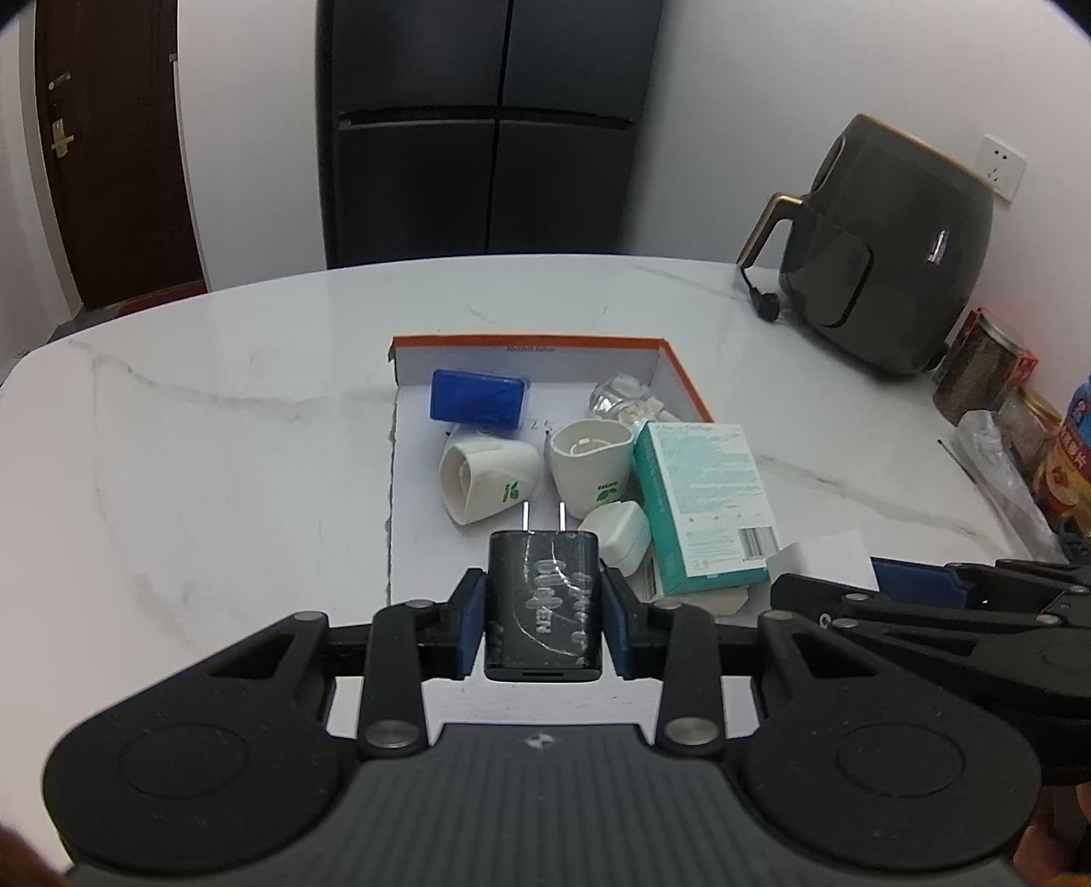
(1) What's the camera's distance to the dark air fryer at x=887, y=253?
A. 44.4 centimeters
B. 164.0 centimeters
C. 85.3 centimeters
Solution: A.
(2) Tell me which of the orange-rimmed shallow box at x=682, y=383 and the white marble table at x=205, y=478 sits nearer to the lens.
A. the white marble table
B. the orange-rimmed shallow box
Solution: A.
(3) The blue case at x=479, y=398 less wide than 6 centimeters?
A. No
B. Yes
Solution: B.
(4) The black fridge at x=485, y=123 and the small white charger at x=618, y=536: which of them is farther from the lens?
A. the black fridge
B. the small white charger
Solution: A.
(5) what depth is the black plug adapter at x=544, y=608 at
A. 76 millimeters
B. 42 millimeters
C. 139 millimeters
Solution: C.
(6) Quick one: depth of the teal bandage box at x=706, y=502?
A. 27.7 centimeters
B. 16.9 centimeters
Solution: A.
